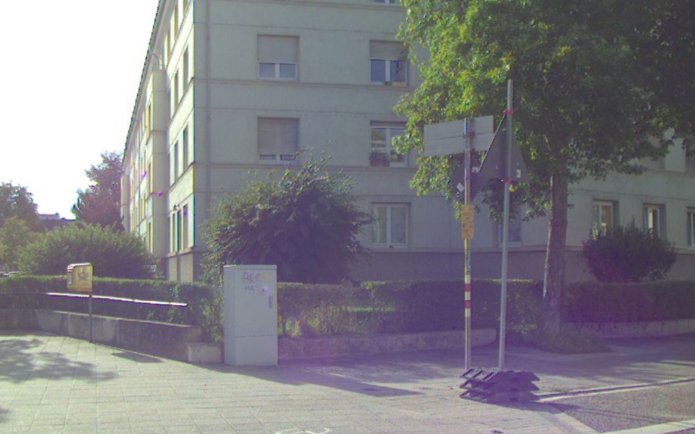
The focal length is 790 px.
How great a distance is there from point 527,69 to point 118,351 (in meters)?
8.64

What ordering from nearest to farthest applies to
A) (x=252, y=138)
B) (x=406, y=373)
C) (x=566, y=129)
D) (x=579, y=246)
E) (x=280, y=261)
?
1. (x=406, y=373)
2. (x=566, y=129)
3. (x=280, y=261)
4. (x=579, y=246)
5. (x=252, y=138)

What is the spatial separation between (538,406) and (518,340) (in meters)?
7.02

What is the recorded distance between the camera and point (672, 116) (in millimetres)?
14233

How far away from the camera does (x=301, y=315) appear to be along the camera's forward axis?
13096 millimetres

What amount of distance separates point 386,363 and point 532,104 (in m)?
4.49

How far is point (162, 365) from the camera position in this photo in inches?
408

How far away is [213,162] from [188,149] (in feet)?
3.54

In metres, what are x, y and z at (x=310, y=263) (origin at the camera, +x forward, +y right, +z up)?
(17.48, -0.85, -0.99)

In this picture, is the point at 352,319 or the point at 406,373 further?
the point at 352,319

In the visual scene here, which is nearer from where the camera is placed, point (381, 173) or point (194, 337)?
point (194, 337)

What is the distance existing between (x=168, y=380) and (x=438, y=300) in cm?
706

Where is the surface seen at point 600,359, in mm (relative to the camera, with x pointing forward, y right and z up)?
(13151, 3909, -2191)

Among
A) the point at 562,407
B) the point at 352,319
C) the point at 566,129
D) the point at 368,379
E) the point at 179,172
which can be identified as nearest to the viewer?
the point at 562,407

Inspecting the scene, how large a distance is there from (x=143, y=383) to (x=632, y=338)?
11403mm

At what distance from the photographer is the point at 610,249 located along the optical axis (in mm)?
23654

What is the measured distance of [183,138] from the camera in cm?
2991

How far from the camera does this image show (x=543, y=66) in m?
13.5

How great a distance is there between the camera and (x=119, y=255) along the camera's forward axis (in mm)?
27139

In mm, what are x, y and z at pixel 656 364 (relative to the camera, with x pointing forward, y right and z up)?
(12637, 4557, -2156)

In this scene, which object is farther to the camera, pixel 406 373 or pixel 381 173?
pixel 381 173

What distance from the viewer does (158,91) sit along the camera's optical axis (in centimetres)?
3894

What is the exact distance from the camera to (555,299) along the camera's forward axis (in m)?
17.1
